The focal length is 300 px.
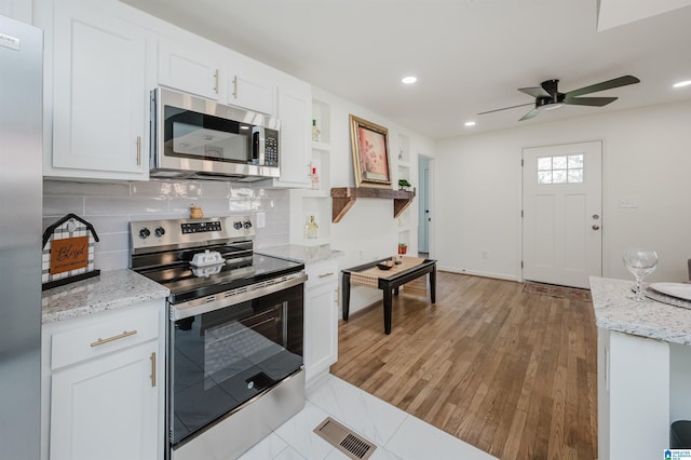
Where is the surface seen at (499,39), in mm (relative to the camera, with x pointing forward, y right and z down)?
(2199, 1114, -1379)

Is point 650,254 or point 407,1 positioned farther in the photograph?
point 407,1

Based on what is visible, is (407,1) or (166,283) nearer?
(166,283)

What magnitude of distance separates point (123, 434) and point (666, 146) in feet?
18.9

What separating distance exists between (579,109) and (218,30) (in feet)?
14.0

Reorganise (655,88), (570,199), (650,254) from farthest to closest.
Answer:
1. (570,199)
2. (655,88)
3. (650,254)

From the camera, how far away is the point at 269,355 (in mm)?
1736

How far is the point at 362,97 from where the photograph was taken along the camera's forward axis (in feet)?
11.0

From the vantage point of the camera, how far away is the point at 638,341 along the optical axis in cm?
89

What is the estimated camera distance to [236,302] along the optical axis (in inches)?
59.3

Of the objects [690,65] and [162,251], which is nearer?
[162,251]

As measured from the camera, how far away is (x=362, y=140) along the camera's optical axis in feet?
11.8

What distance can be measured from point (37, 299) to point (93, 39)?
1.18 metres

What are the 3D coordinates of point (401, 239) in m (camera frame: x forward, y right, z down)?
(4.73, 0.86, 0.14)

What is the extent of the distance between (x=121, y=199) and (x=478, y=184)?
5017 mm

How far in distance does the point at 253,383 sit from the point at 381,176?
2.82 meters

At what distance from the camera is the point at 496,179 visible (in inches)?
198

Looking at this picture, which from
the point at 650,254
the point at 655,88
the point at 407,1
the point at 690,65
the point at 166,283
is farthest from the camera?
the point at 655,88

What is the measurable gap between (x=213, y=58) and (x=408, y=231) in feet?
12.0

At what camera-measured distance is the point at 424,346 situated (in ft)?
9.04

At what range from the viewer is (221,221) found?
2.16 metres

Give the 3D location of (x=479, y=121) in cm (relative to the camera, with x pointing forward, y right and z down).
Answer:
(438, 194, -157)

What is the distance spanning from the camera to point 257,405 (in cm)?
165
